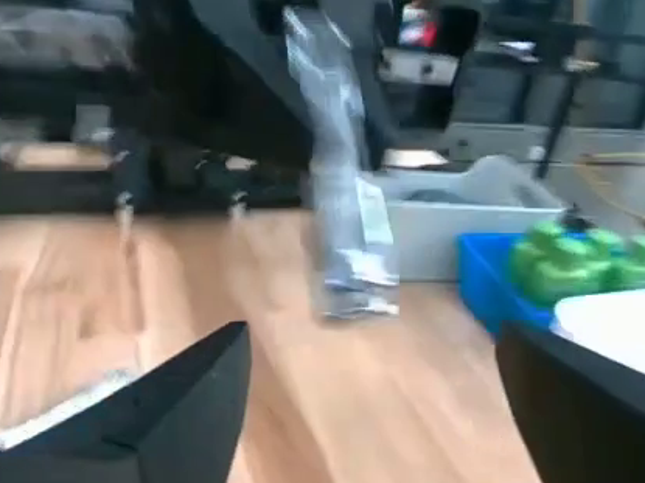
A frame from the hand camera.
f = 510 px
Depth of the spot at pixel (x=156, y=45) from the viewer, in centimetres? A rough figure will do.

about 15 centimetres

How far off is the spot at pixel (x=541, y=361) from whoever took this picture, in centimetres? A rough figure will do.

about 9 centimetres

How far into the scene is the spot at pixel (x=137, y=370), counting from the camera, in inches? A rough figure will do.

about 13 inches

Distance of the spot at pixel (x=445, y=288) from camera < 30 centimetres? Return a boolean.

false

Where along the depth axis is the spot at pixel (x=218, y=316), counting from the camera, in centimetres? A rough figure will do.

about 38 centimetres

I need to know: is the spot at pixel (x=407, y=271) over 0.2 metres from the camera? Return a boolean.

true

